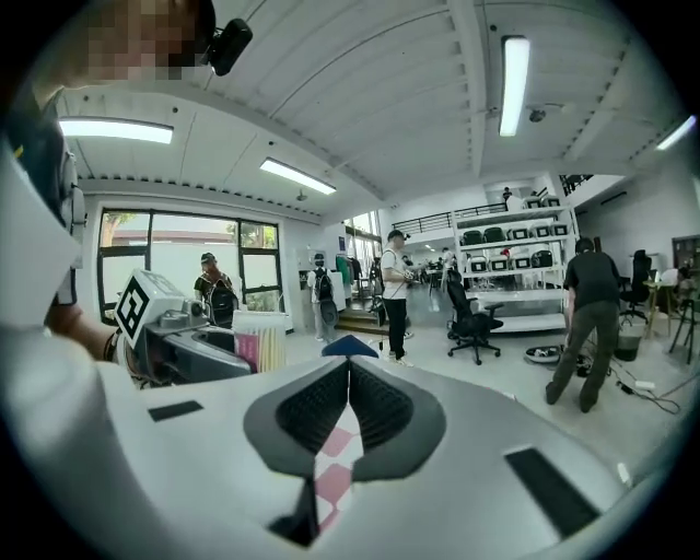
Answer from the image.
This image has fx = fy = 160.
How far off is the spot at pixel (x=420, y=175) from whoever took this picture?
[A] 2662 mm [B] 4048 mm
A
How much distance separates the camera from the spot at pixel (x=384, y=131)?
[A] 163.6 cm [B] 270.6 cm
A
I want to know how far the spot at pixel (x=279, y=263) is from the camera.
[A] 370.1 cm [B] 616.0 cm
A
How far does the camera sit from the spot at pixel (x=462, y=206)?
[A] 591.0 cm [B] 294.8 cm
A
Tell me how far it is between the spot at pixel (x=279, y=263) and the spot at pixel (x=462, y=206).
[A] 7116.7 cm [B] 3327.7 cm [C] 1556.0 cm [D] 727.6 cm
D
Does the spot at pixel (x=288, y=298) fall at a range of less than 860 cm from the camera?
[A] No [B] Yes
B
